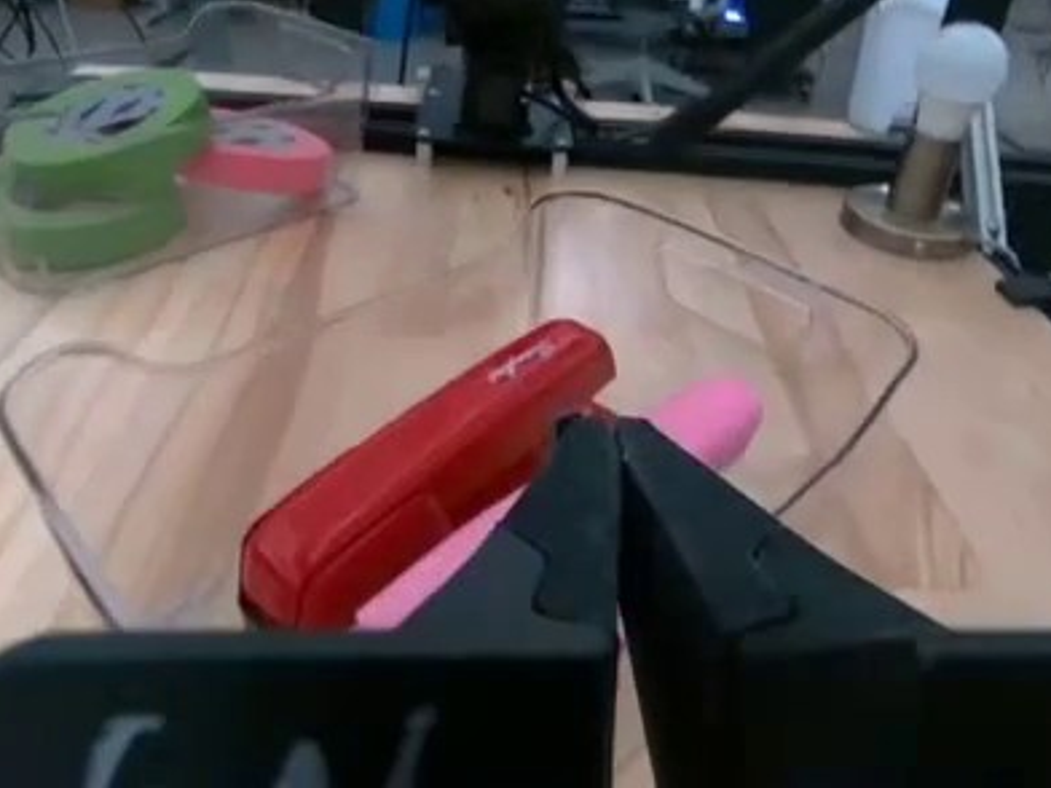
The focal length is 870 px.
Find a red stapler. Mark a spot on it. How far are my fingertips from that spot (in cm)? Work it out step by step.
Where the fingertips would meet: at (618, 465), depth: about 11.0 cm
Red stapler: at (457, 454), depth: about 30.5 cm
Ahead = object depth - fingertip depth = 30.5 - 11.0 = 19.5 cm
Right of the fingertips: about -3.9 cm
Down from the fingertips: about 3.0 cm
Total distance = sqrt(ahead^2 + right^2 + down^2) = sqrt(19.5^2 + (-3.9)^2 + 3.0^2) = 20.1 cm
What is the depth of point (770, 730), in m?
0.053
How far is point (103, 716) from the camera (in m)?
0.034
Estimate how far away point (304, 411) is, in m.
0.403
